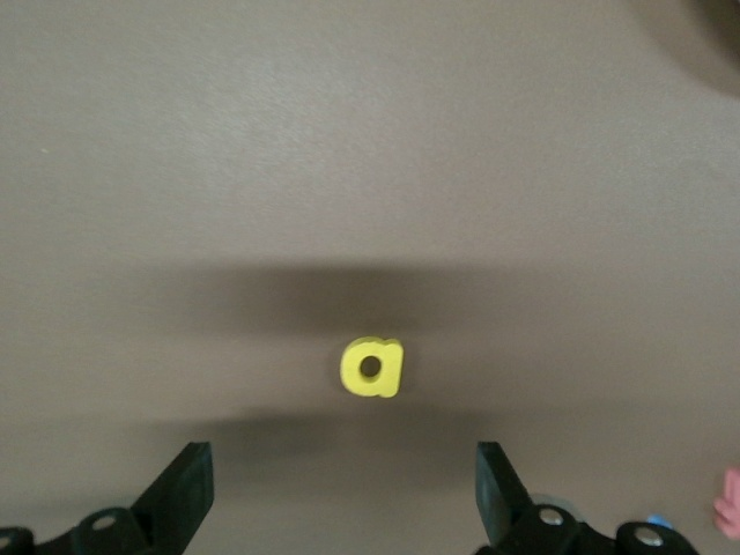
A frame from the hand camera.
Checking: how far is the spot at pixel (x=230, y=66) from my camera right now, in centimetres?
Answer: 16.9 cm from the camera.
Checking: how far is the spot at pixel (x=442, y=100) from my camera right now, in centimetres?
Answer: 18.0 cm from the camera.
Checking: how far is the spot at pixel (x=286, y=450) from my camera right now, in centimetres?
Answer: 19.6 cm from the camera.
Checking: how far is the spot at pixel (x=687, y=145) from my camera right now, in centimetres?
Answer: 19.4 cm from the camera.
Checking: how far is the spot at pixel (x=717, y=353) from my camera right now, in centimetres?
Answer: 21.4 cm from the camera.
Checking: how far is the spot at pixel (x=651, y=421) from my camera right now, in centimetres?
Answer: 21.6 cm from the camera.
